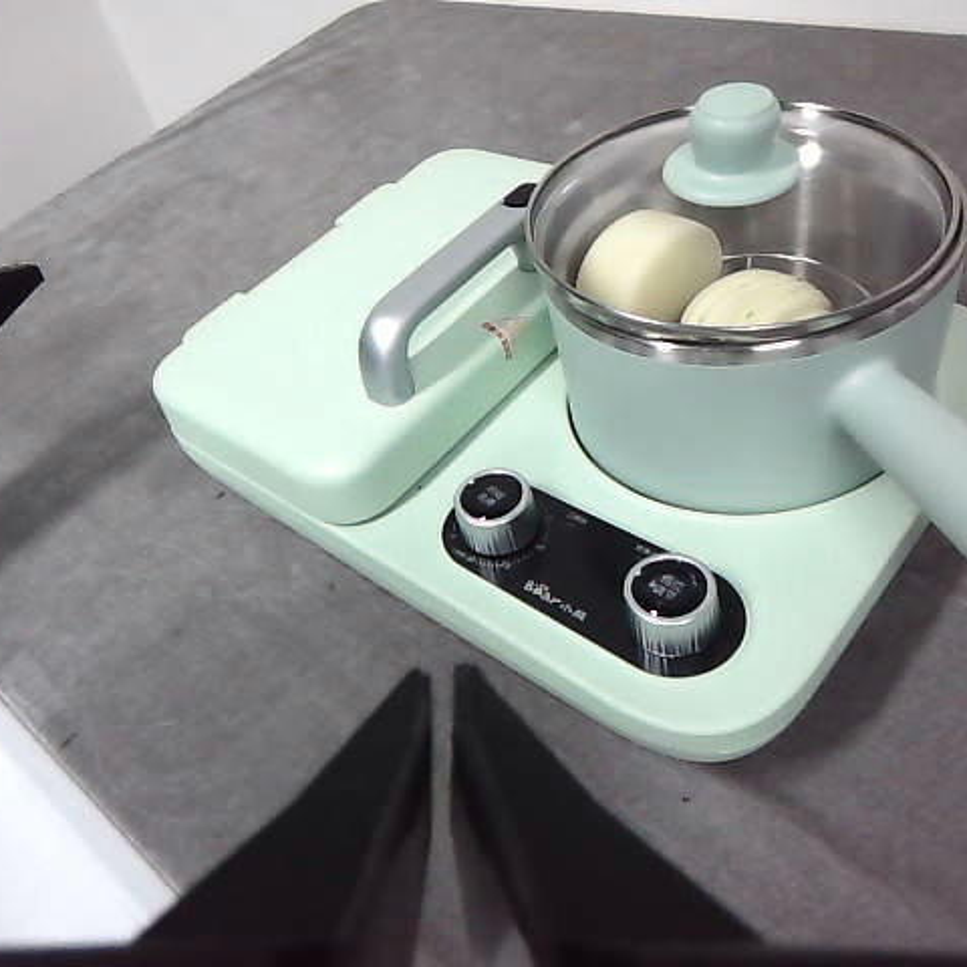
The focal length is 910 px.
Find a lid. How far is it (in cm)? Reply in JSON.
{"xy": [816, 192], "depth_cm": 37.2}
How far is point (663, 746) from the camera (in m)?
0.32
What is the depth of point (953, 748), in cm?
33.9
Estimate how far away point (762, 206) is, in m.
0.33
